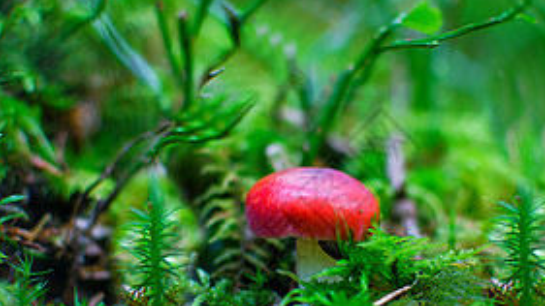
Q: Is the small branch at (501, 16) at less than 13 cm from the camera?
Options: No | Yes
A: No
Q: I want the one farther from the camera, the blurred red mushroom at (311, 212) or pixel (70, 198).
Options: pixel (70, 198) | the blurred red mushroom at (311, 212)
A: pixel (70, 198)
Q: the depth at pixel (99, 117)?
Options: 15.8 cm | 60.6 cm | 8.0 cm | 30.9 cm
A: 30.9 cm
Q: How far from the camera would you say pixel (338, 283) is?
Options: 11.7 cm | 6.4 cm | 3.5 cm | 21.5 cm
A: 21.5 cm
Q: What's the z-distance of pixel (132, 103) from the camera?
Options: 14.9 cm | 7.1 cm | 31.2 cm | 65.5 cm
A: 31.2 cm
